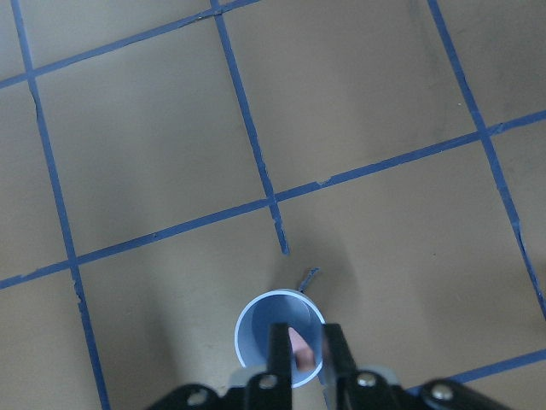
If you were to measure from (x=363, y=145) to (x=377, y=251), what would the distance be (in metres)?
0.119

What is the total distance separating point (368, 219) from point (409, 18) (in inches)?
9.39

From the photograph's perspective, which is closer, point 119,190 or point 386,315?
point 386,315

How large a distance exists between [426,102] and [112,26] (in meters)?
0.388

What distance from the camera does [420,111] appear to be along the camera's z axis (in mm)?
443

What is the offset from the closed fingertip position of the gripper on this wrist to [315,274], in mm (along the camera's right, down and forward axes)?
(30, 19, 273)

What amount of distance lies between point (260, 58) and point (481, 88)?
25.3cm

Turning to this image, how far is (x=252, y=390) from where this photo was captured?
4.30 inches

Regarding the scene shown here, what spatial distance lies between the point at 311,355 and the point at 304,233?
0.476 ft

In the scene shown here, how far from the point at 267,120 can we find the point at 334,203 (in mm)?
123

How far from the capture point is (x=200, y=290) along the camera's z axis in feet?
1.446

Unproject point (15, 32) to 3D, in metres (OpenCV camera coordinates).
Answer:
(-0.330, -0.215, 0.493)

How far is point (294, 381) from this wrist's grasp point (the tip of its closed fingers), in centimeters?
19.1

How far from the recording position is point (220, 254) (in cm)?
44.3

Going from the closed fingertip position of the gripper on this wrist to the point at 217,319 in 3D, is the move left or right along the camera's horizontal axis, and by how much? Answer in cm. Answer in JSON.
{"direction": "left", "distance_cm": 7.7}

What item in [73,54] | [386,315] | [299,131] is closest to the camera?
[386,315]

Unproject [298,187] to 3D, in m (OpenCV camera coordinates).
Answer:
(0.023, -0.017, 0.445)

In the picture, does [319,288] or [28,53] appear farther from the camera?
[28,53]

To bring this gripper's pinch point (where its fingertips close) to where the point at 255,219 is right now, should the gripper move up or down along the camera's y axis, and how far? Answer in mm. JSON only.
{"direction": "up", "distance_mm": 41}

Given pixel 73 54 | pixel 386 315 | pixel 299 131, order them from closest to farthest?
pixel 386 315 < pixel 299 131 < pixel 73 54

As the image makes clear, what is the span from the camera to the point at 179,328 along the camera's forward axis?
0.438 m

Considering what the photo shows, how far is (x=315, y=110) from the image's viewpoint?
1.485 feet

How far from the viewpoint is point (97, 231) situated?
457mm

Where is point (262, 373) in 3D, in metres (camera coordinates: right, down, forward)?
(-0.005, 0.051, 0.116)

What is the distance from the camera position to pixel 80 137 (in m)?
0.471

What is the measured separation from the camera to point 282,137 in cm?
45.2
